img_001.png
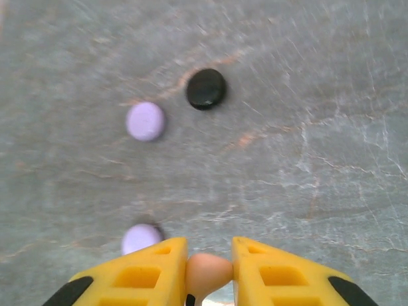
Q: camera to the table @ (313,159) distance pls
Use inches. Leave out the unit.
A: 9.9
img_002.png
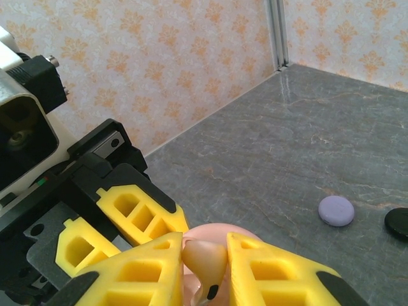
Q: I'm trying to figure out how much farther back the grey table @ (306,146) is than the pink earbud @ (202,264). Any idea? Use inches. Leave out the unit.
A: 16.8
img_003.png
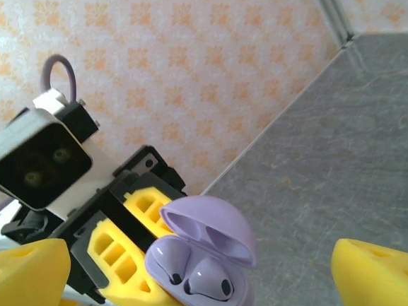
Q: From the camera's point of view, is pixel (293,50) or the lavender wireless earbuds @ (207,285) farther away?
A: pixel (293,50)
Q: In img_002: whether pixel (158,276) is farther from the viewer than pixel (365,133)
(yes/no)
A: no
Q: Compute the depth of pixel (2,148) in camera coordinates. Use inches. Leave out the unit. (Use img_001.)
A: 18.0
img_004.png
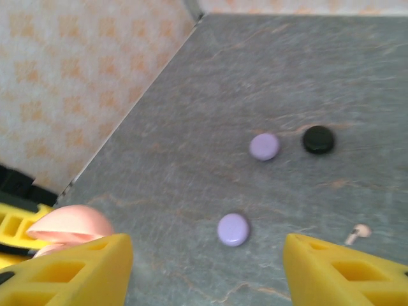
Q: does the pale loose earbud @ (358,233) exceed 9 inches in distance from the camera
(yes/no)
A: yes
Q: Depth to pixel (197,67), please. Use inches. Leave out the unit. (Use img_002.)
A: 27.9
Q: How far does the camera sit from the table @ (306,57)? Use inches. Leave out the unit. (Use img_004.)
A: 19.7
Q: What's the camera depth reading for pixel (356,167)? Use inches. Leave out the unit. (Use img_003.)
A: 19.4
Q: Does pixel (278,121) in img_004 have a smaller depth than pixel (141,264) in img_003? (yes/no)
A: no
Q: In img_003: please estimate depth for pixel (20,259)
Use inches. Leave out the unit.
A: 2.9
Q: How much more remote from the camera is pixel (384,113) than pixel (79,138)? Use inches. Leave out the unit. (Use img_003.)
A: 14.1
